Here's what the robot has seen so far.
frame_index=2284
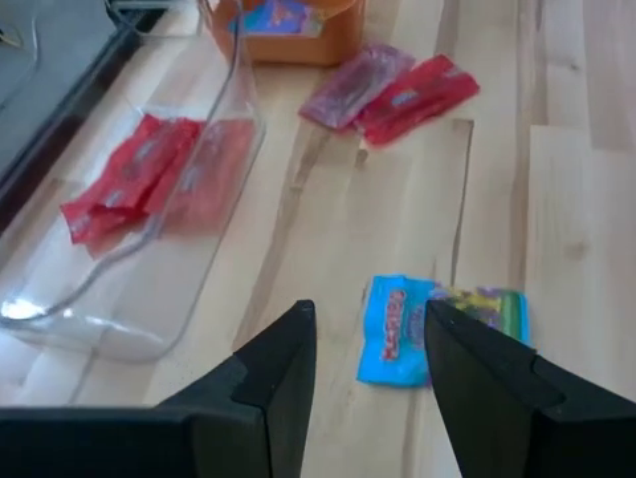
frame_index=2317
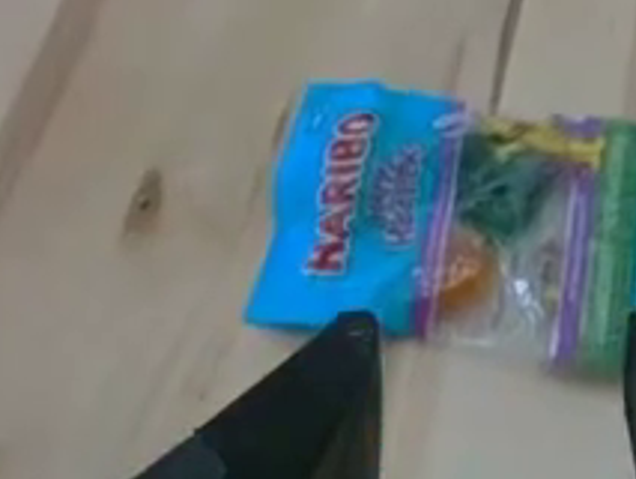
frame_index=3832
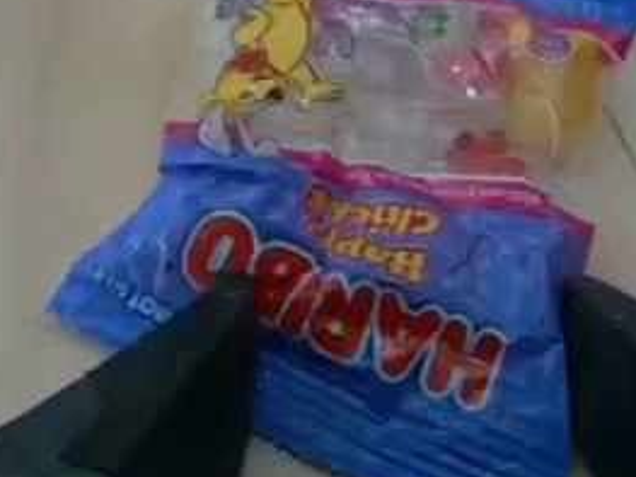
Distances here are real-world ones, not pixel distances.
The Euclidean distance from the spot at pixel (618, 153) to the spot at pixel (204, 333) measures 78 mm.
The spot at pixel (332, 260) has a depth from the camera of 106 mm.
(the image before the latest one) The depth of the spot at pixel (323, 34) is 273 mm.
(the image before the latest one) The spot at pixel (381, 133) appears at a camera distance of 250 mm.
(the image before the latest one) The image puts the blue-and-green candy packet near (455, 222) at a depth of 238 mm.
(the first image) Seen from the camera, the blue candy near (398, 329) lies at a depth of 257 mm.
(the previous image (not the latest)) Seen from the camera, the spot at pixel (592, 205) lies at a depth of 237 mm.
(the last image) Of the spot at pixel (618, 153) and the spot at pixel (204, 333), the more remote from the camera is the spot at pixel (618, 153).
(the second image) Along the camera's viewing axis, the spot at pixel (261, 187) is 254 mm out.
